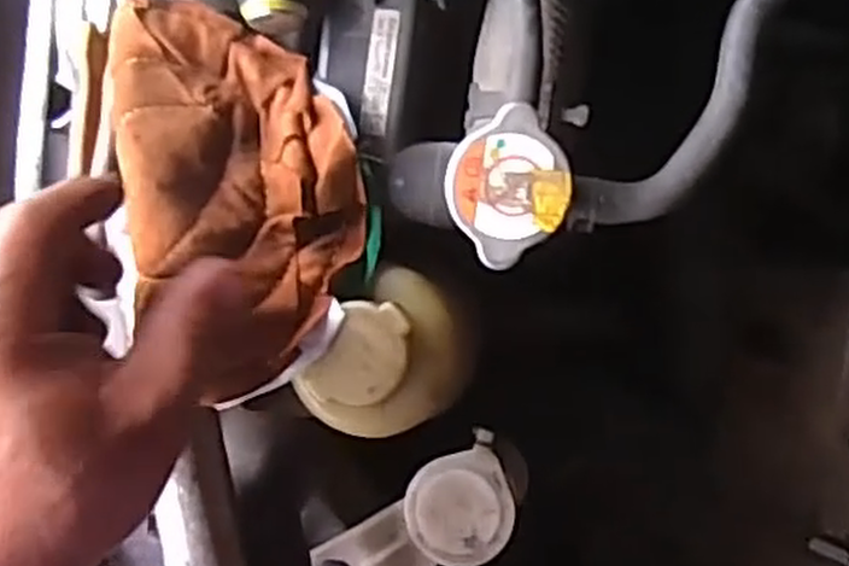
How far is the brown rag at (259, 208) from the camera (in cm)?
36.7
